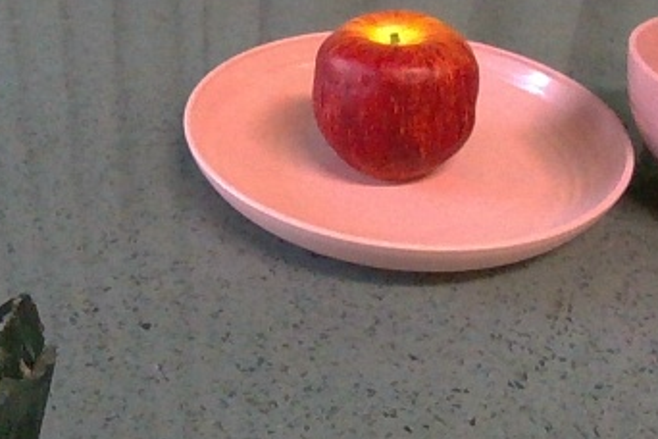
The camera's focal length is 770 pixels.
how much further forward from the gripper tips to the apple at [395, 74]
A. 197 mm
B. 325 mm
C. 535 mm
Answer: A. 197 mm
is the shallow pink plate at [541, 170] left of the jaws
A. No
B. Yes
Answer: A. No
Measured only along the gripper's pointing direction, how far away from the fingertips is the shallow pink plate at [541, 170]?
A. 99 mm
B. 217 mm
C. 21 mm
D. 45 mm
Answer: B. 217 mm
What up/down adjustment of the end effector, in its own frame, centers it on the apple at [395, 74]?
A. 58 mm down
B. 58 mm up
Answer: A. 58 mm down
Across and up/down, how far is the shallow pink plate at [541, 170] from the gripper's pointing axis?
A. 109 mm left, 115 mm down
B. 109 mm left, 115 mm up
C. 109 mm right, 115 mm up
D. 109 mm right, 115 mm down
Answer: D. 109 mm right, 115 mm down
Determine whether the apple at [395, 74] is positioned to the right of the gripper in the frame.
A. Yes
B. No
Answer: A. Yes
